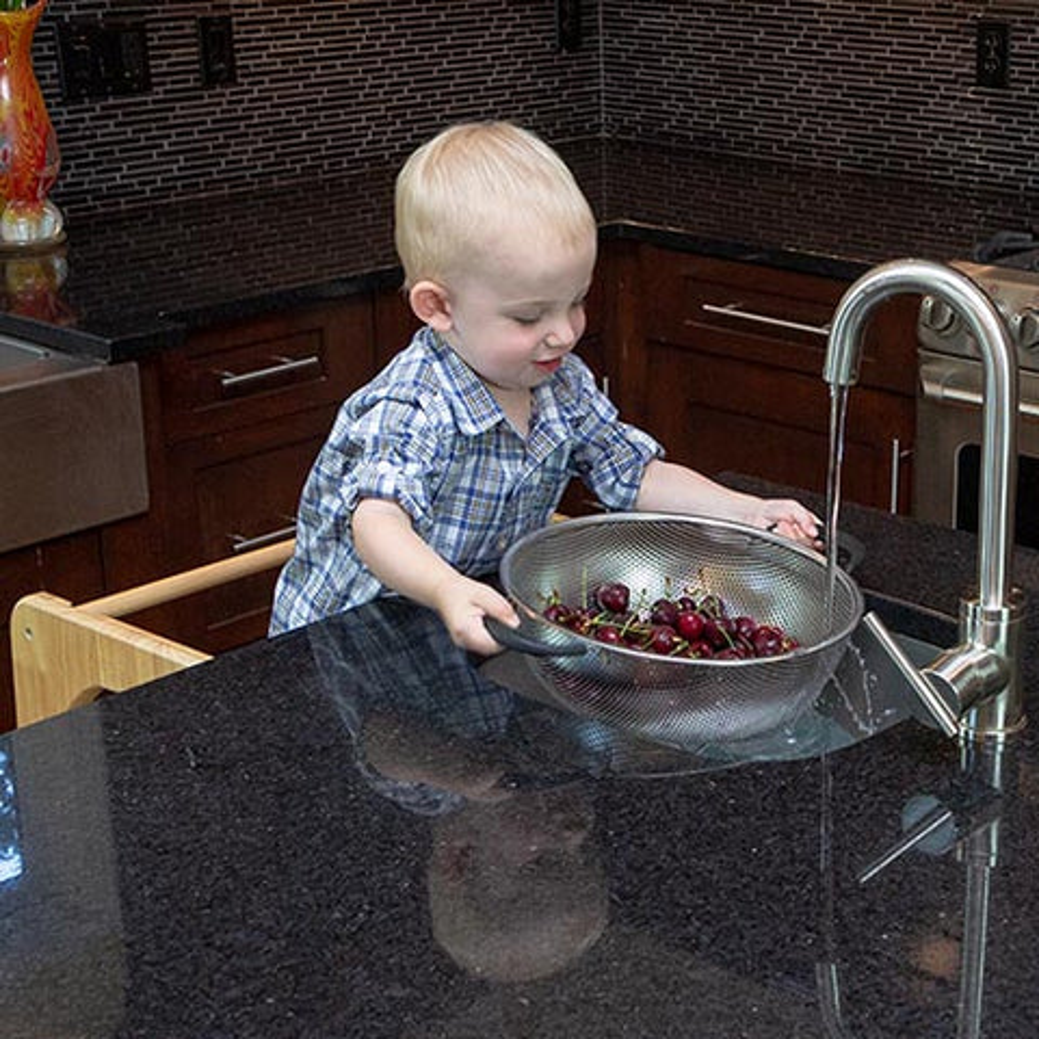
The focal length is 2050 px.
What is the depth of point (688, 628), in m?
1.428
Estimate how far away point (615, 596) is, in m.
1.498
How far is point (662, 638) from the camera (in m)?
1.396
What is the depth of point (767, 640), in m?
1.413
